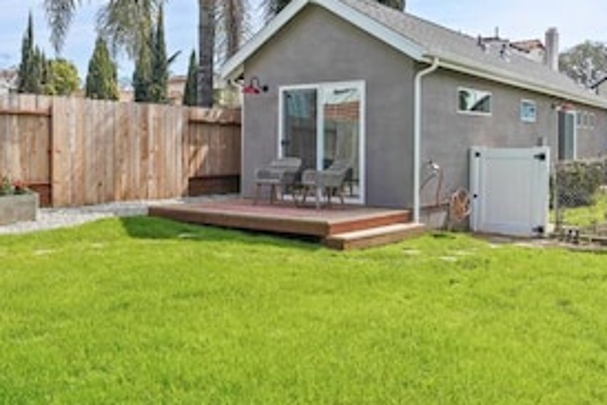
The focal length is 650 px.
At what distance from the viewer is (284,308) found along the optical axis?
5776 millimetres

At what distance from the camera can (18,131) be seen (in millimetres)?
11845

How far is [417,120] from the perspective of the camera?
10605mm

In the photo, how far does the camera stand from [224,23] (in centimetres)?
1667

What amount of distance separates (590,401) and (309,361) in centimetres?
176

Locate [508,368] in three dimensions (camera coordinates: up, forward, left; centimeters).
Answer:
(-108, 433, -136)

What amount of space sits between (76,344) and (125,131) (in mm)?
9163

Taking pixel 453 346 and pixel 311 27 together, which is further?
pixel 311 27

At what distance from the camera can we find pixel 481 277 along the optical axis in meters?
7.15

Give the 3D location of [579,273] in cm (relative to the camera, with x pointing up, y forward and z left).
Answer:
(-80, 735, -317)

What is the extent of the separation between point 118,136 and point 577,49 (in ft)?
170

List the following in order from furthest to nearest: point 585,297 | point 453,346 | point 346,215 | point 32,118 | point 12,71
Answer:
point 12,71
point 32,118
point 346,215
point 585,297
point 453,346

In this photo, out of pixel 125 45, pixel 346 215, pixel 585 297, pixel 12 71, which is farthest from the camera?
pixel 12 71

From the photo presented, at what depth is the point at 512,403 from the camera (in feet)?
12.4

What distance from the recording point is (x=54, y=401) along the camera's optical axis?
385 centimetres

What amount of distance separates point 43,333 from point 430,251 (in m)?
5.46

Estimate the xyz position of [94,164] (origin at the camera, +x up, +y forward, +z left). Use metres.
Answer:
(0.78, 12.99, 4.03)

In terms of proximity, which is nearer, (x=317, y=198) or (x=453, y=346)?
(x=453, y=346)

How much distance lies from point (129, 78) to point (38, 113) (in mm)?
29727

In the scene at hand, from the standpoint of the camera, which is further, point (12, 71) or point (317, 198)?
point (12, 71)

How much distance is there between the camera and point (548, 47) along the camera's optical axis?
2420cm

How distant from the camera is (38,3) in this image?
15380 millimetres

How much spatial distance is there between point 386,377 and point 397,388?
176 millimetres
